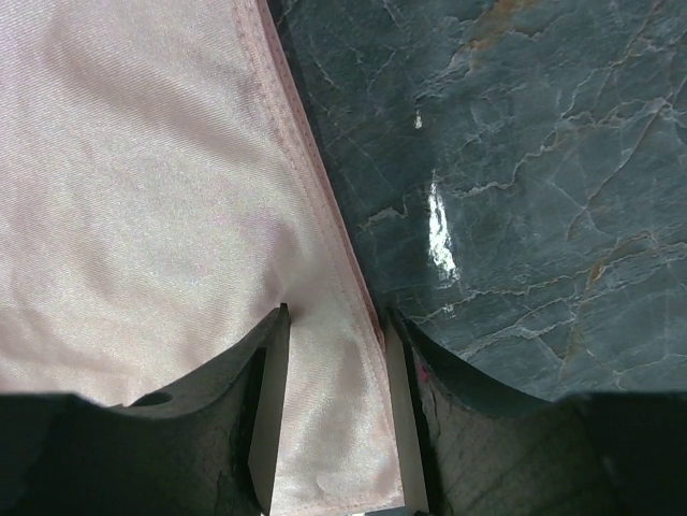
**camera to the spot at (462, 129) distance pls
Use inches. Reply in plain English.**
5.0 inches.

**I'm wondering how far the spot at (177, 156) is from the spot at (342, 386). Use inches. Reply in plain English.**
The distance is about 4.1 inches.

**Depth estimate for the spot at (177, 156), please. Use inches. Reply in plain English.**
Roughly 5.2 inches.

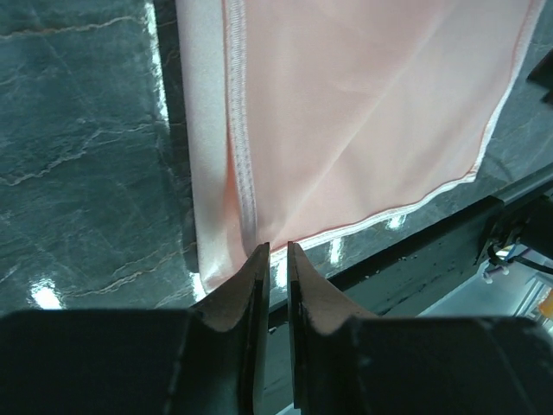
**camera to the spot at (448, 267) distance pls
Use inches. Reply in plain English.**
14.4 inches.

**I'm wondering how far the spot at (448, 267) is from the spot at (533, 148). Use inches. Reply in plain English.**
The distance is about 5.9 inches.

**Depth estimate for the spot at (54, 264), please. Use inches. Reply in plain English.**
Roughly 4.8 inches.

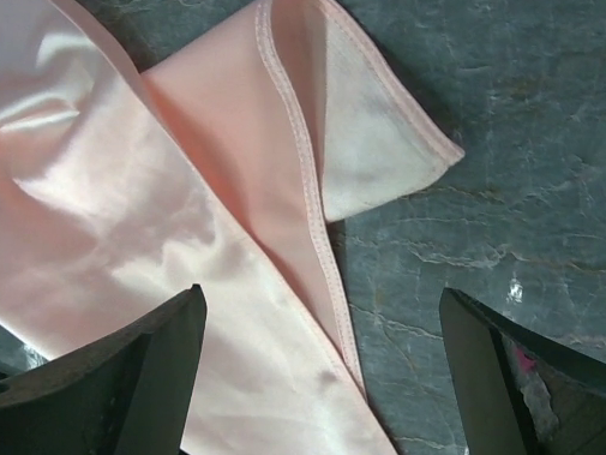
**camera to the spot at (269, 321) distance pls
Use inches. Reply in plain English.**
10.2 inches.

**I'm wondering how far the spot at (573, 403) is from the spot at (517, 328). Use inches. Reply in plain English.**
The distance is about 1.5 inches.

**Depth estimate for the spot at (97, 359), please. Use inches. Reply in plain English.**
Roughly 3.7 inches.

